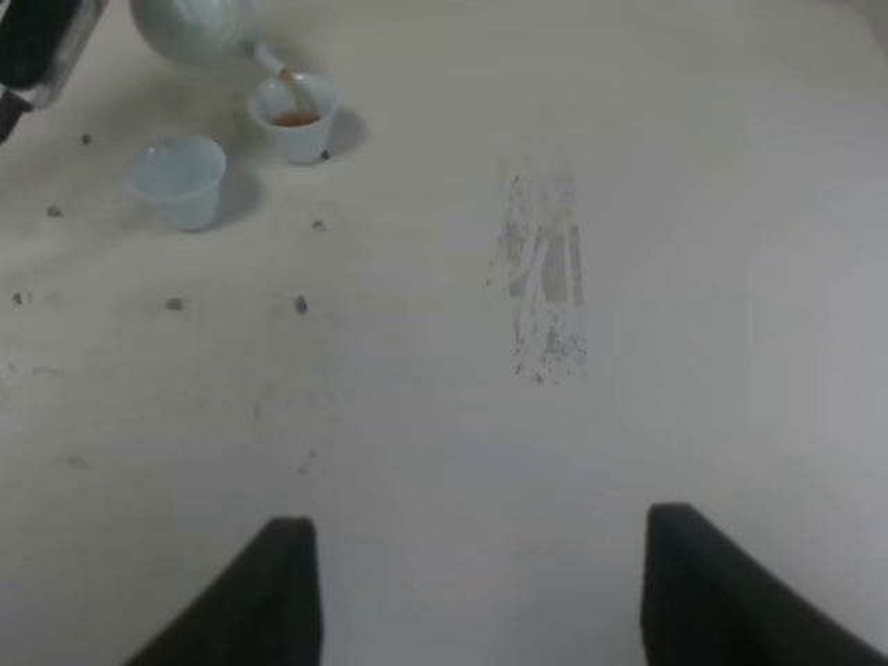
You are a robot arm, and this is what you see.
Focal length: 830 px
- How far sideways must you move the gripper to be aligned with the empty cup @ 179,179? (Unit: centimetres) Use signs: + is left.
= 16.1
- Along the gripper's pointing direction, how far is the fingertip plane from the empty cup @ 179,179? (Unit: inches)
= 16.0
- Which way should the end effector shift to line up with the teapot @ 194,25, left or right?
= left
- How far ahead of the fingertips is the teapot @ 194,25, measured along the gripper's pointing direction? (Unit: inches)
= 15.9
